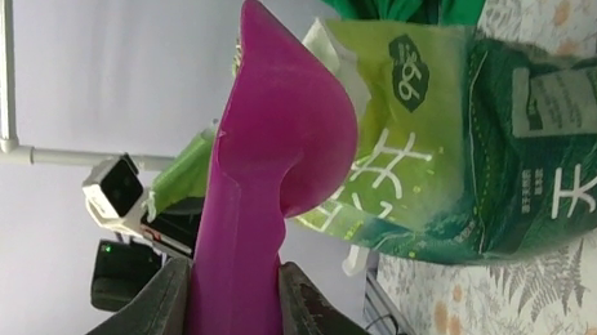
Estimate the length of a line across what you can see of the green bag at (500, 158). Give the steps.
Real span ≈ 12.6 cm
Edges: (493, 258), (510, 44)
Apparent span = √((510 − 493)² + (258 − 44)²) = 215 px
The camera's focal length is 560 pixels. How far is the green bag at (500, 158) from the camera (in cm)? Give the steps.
Distance from the camera = focal length × real span / apparent span = 560 × 12.6 / 215 = 32.8 cm
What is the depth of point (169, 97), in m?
0.889
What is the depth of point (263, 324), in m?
0.122
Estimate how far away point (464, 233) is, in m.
0.319
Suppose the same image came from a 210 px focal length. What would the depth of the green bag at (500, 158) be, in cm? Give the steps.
Distance from the camera = focal length × real span / apparent span = 210 × 12.6 / 215 = 12.3 cm
